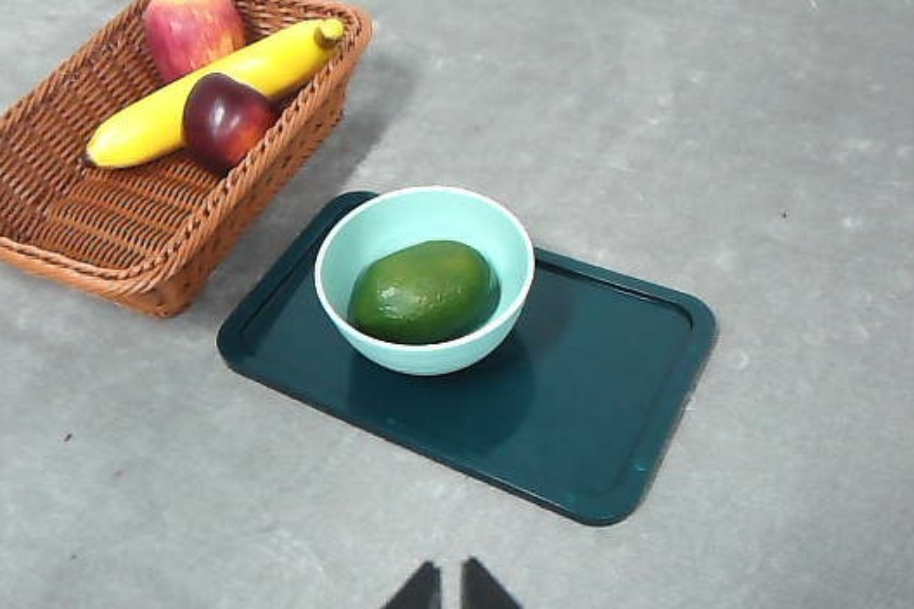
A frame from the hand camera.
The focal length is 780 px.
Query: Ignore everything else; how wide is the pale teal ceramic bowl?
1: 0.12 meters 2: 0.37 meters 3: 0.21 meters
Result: 1
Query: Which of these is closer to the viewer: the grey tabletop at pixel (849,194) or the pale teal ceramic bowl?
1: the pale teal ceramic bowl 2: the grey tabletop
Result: 1
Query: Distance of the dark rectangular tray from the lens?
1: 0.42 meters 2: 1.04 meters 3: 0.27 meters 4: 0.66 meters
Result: 1
